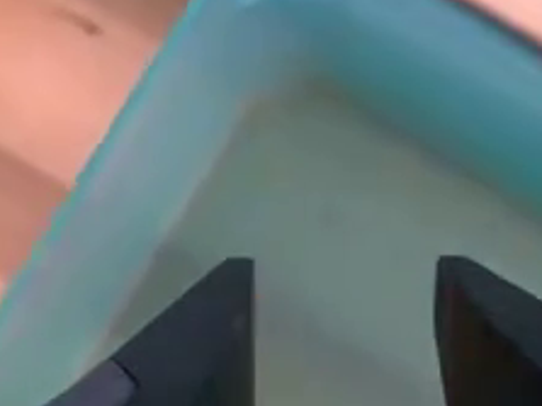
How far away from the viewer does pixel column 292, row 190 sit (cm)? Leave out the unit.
20.1
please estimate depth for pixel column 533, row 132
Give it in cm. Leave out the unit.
16.1
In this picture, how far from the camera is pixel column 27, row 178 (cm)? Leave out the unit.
20.2
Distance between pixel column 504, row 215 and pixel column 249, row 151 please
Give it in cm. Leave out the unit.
6.7
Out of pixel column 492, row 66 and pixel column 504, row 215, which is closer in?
pixel column 492, row 66
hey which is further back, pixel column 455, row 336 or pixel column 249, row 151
pixel column 249, row 151
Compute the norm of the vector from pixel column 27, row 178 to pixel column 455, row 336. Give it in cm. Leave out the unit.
13.7
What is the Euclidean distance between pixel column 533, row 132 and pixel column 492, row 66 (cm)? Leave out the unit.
2.3
